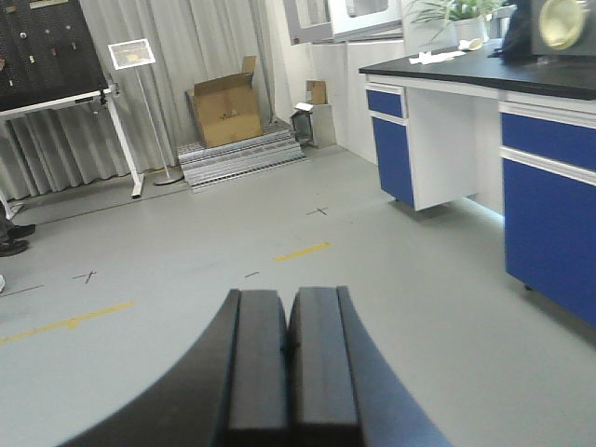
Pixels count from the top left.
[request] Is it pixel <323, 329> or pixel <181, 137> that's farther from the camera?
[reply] Pixel <181, 137> lies farther out.
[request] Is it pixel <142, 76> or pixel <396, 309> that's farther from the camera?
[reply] Pixel <142, 76> lies farther out.
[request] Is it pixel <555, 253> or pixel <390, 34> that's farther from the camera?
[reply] Pixel <390, 34> lies farther out.
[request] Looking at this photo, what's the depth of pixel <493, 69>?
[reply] Estimated at 1.53 metres.
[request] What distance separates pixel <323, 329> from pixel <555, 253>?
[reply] Roughly 1.49 metres.
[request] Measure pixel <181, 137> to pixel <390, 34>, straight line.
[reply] ~2.36 metres
